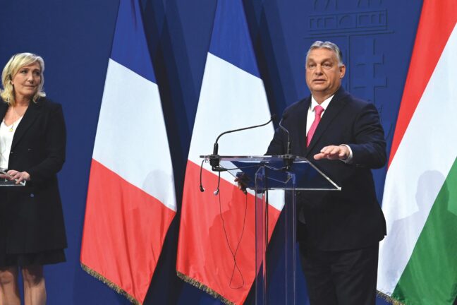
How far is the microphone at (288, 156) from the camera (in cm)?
468.0
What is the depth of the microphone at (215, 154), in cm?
490.2
